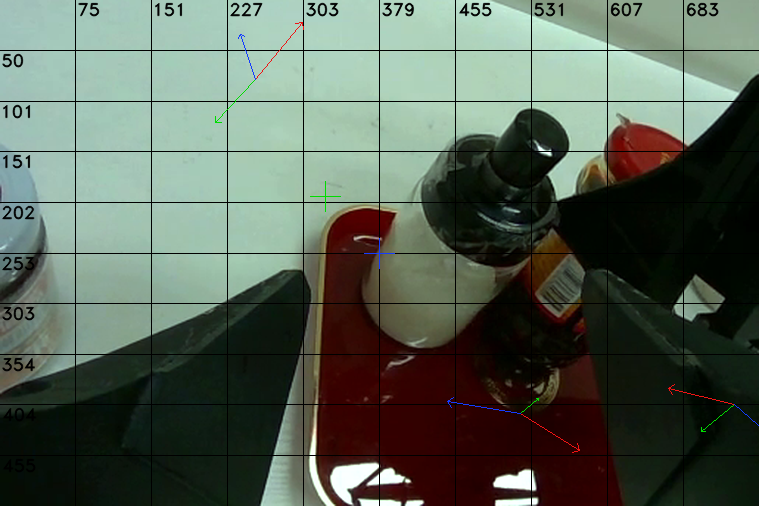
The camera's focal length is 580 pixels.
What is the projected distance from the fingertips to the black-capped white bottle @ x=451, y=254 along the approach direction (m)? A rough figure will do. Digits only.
0.06
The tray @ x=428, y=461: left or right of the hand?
left
